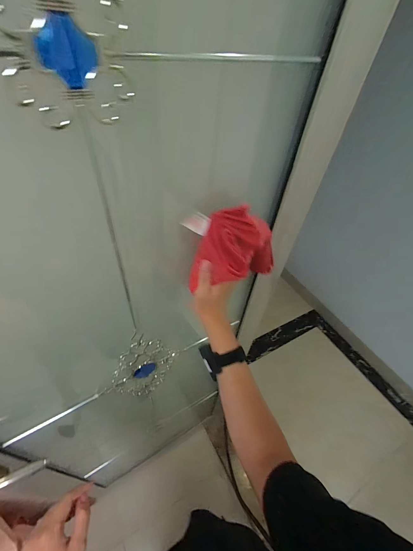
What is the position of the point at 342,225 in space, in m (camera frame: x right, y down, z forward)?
(0.241, -0.089, 0.445)

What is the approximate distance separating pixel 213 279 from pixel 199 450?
1303 millimetres

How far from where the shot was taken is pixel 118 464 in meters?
1.28

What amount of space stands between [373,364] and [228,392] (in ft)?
5.01

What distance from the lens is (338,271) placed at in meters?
0.49

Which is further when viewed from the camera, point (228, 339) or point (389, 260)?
point (228, 339)

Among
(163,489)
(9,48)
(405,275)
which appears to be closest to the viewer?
(9,48)

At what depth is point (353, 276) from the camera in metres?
0.44

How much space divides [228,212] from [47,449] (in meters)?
1.45

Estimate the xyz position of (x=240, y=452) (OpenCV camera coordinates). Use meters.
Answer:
(0.053, 0.275, 0.389)

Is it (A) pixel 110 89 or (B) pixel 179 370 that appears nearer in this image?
(A) pixel 110 89

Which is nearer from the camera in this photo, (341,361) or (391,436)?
(391,436)

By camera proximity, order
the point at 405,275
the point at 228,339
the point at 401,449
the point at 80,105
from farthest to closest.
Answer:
the point at 401,449 → the point at 228,339 → the point at 405,275 → the point at 80,105

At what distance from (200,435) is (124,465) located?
40.9cm

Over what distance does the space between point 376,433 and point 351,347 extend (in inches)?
19.84

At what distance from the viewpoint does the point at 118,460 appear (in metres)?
1.29

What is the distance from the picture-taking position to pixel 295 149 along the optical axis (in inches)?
14.73

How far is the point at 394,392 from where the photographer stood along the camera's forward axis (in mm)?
1478

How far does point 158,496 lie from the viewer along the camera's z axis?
1.20m

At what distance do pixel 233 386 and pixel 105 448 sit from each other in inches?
49.55

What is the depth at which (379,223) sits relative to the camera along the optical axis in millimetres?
337

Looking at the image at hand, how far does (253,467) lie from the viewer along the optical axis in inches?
14.79

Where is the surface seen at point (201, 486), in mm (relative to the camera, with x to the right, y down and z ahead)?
(-24, 1045, 1242)
